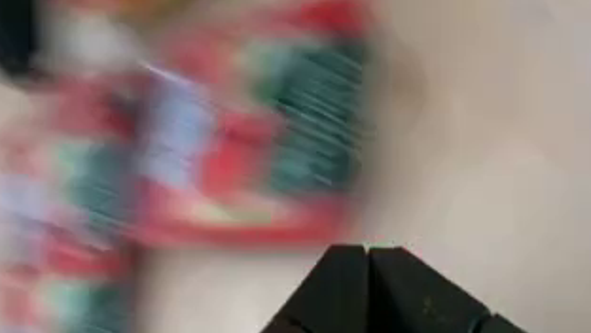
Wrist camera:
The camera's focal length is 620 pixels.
how far between the surface at (16, 301) and the red sachets at (254, 133)
Answer in a sentence.

From the surface at (16, 301) to the red sachets at (254, 133) it is 119 mm.

How far from the camera would you say the surface at (192, 273) is? Answer in a sentence.

The camera is separated from the surface at (192, 273) by 172 mm.

Who's farther from the camera here, the red sachets at (254, 133) or the surface at (493, 114)? Answer in a sentence.

In terms of distance to the camera, between the red sachets at (254, 133) and the surface at (493, 114) the larger belongs to the red sachets at (254, 133).

which is nearer, the surface at (216, 282) or the surface at (72, 262)
Answer in a sentence.

For the surface at (216, 282) versus the surface at (72, 262), closer to the camera is the surface at (216, 282).

Determine whether the surface at (209, 82) or the surface at (16, 301) is closer to the camera. Answer in a sentence.

Of the surface at (209, 82) and the surface at (16, 301), the shallower in depth is the surface at (209, 82).

Compute the depth of the surface at (21, 318) in camera coordinates. Answer in a sentence.

The surface at (21, 318) sits 210 mm from the camera.

